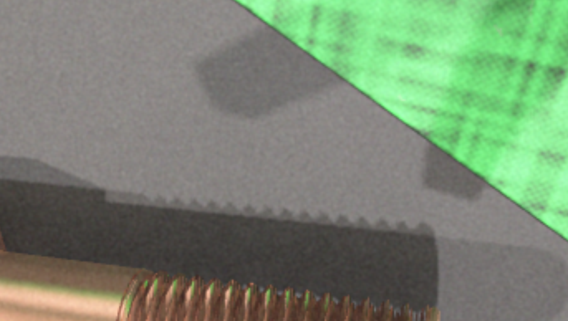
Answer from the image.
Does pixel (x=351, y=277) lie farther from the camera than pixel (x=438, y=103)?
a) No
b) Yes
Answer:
b
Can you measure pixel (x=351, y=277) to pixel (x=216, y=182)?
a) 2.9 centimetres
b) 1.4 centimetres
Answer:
a
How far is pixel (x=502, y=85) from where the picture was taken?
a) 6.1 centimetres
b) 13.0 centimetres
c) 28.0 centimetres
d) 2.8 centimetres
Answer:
b
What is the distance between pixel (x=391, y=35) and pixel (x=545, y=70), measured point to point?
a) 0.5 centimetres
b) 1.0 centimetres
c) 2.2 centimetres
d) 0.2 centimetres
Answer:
c
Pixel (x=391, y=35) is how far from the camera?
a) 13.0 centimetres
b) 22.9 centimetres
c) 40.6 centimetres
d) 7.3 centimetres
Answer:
a
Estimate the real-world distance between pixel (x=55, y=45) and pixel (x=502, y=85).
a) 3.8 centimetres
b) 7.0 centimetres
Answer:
b
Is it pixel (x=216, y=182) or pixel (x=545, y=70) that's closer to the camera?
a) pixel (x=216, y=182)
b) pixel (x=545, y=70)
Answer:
b
